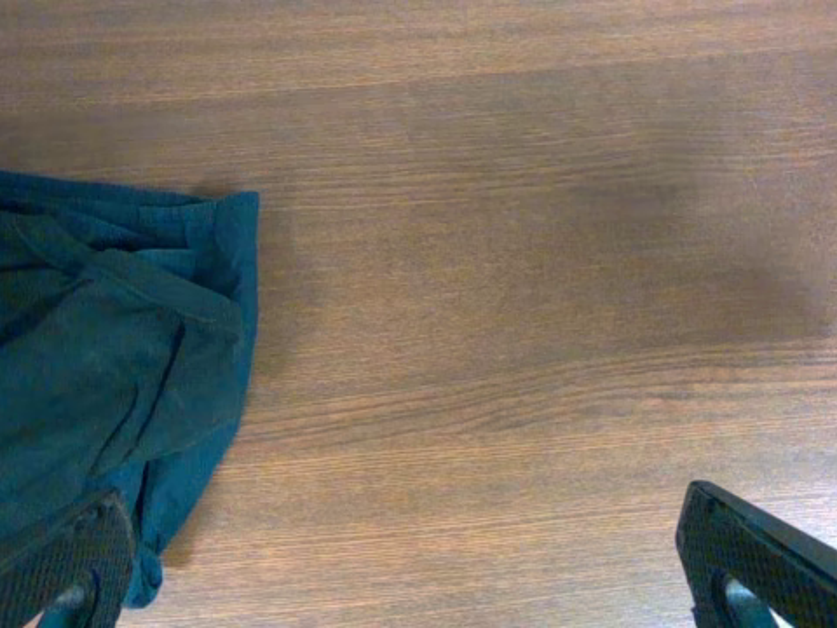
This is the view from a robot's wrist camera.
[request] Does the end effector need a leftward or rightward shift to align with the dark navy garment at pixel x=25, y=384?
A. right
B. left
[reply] B. left
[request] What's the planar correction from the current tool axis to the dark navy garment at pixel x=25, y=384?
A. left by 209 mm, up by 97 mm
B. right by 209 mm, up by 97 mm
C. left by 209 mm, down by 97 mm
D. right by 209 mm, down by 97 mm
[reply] C. left by 209 mm, down by 97 mm
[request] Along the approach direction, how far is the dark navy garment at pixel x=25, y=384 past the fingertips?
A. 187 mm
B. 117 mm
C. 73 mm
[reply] A. 187 mm
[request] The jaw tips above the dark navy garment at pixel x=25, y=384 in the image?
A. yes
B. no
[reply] B. no
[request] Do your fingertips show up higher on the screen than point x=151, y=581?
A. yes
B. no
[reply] A. yes
